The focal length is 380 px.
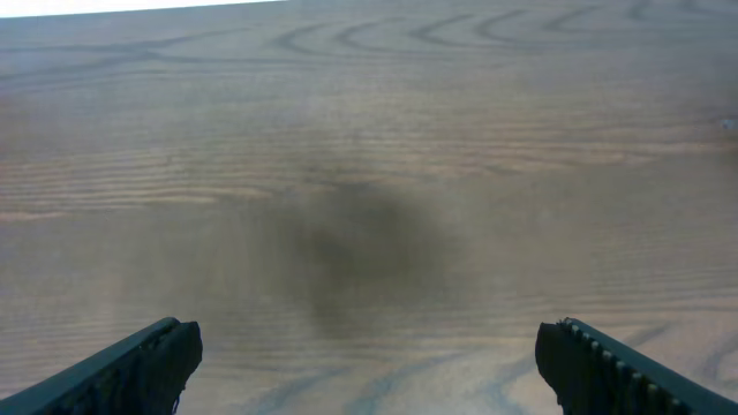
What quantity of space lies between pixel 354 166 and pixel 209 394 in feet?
0.861

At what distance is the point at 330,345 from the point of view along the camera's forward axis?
13.26 inches

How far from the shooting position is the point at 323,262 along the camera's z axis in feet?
1.225

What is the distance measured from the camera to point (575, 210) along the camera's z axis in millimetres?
402

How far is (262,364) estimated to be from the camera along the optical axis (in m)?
0.329

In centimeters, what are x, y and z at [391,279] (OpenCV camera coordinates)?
(1.9, 7.0, 36.5)

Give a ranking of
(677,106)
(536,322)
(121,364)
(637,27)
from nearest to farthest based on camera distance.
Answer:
(121,364), (536,322), (677,106), (637,27)

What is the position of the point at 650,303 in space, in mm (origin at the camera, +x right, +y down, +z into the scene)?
(266, 92, 354)

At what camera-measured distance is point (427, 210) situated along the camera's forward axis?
1.317 ft

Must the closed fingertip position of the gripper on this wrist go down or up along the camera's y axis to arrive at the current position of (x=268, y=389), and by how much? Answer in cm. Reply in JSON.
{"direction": "down", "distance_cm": 12.2}

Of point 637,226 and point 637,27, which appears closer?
point 637,226

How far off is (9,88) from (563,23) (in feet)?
2.516

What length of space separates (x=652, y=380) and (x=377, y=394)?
28.8cm

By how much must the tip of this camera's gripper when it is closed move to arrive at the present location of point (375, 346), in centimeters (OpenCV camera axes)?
(0.4, 9.1, 24.1)

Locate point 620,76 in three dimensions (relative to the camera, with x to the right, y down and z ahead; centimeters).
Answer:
(33.4, -17.6, 49.8)

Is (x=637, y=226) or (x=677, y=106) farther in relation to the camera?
(x=677, y=106)

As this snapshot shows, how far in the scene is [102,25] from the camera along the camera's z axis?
54.4 centimetres

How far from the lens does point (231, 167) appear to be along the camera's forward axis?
1.400 ft

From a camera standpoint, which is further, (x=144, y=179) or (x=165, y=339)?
(x=144, y=179)

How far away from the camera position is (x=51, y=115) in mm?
463

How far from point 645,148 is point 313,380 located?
0.452 metres

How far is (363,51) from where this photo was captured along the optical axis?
1.701 ft

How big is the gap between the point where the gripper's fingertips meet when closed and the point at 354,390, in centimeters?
25.6

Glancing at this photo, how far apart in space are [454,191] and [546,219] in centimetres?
10.0

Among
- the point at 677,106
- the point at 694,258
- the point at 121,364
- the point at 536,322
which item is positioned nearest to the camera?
the point at 121,364

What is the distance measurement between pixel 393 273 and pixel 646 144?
0.345 meters

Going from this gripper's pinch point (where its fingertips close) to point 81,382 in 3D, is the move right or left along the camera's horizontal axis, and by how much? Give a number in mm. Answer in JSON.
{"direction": "left", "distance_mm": 47}
